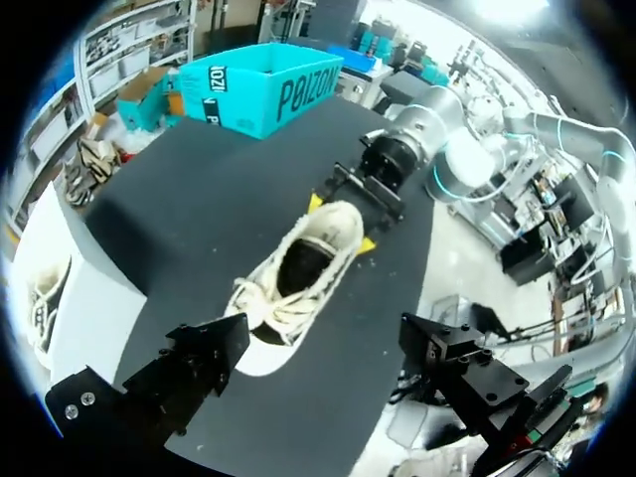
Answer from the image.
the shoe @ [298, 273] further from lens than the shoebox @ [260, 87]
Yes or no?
no

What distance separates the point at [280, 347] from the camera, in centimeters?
Somewhere near 20.0 cm.

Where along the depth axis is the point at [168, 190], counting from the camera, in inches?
It's 11.4 in away.

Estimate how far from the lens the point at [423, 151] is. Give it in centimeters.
Maybe 31.1 cm.

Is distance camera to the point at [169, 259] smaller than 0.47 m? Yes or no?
yes

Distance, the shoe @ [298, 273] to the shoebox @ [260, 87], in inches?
Somewhere around 13.1 in.

